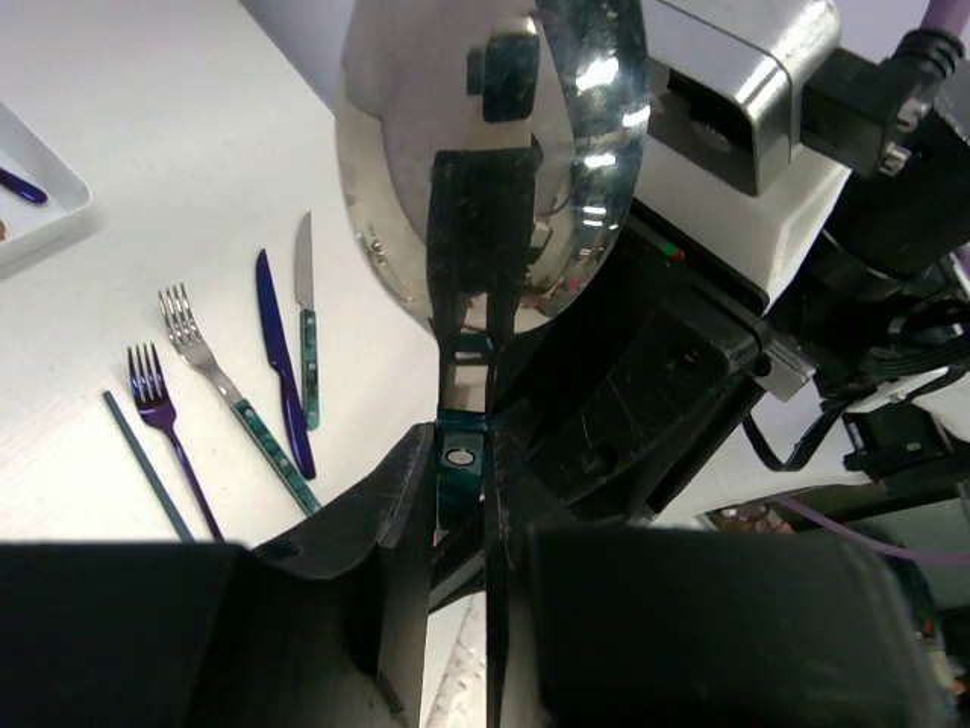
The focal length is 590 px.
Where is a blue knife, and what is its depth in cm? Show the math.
Position in the image: (278, 355)
Opposite edges: (256, 261), (307, 477)
Size in the image = √((307 − 256)² + (477 − 261)²) = 222 px
Actual size ≈ 19.7 cm
Depth = focal length × actual size ÷ size in the image = 590 × 19.7 ÷ 222 = 52.4 cm
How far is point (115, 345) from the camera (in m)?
0.408
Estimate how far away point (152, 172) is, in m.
0.482
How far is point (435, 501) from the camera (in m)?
0.138
